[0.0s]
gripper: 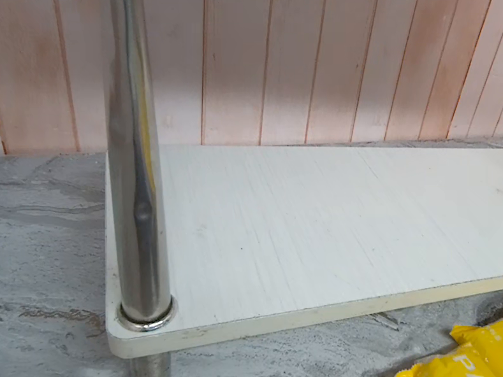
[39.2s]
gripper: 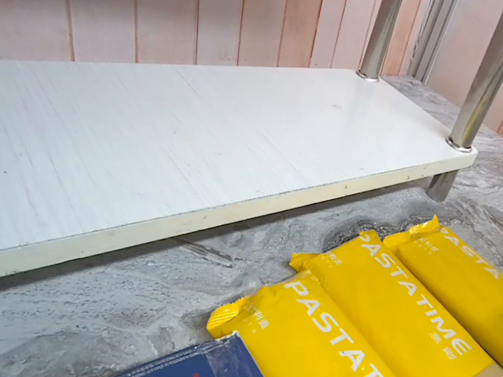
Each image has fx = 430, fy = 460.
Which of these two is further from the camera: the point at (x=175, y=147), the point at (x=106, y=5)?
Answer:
the point at (x=106, y=5)
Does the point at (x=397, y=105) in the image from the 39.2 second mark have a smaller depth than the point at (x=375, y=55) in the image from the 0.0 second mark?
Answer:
yes
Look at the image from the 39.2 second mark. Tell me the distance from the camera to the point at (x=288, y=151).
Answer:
13.5 inches
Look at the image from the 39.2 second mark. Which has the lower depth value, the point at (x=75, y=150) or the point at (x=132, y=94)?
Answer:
the point at (x=75, y=150)
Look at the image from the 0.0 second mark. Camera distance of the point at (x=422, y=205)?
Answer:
14.1 inches
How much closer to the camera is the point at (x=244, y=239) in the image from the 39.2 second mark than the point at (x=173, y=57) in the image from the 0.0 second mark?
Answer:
6.1 inches
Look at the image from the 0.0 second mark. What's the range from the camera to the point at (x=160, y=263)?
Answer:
9.1 inches
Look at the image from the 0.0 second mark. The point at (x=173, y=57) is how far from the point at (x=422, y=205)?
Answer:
12.3 inches
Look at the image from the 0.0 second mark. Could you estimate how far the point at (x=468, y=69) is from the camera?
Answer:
24.7 inches
